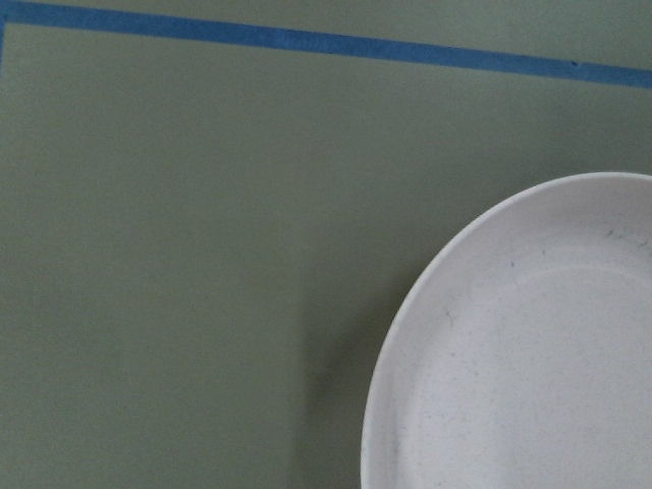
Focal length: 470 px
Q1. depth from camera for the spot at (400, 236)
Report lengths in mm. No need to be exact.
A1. 212 mm

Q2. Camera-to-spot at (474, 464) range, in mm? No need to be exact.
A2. 195 mm

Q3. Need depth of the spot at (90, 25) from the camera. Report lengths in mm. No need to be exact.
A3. 197 mm

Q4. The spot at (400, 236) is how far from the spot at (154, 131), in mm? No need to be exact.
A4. 115 mm

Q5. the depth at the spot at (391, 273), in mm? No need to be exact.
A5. 210 mm

